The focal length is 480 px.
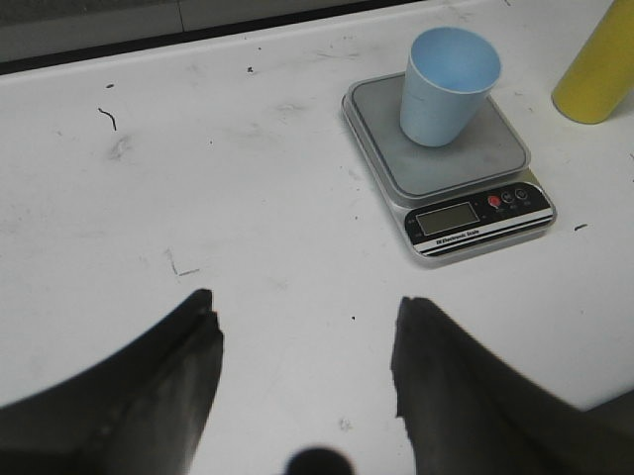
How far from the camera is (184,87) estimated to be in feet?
1.697

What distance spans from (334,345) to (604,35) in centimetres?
38.2

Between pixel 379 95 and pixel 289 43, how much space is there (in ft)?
0.497

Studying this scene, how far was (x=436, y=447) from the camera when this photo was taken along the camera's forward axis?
0.311 ft

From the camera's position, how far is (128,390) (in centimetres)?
7.4

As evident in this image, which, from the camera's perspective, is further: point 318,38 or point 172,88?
point 318,38

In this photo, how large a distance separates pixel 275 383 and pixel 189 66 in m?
0.350

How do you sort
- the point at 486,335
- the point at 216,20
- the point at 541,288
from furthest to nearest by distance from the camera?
the point at 216,20
the point at 541,288
the point at 486,335

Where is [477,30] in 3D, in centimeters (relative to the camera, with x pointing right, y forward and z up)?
(19.8, 60.3, 22.9)

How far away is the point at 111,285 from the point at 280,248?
14.2cm

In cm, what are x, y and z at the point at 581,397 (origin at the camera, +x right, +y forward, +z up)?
(20.5, 38.1, -14.1)

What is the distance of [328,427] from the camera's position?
1.167 feet

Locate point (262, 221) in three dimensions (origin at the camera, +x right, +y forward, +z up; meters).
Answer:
(-0.051, 0.440, -0.005)

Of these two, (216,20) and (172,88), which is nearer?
(172,88)

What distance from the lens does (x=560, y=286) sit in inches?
16.90

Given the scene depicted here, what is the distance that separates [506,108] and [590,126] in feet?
0.299

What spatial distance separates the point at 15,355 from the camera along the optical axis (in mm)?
366

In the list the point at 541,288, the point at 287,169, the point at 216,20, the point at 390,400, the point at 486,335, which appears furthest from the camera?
the point at 216,20

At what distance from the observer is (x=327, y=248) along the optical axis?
0.431 meters

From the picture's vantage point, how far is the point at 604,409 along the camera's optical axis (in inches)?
14.86

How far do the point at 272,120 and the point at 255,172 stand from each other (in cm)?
6.9

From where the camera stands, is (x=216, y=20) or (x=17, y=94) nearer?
(x=17, y=94)

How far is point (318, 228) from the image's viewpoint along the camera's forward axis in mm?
441
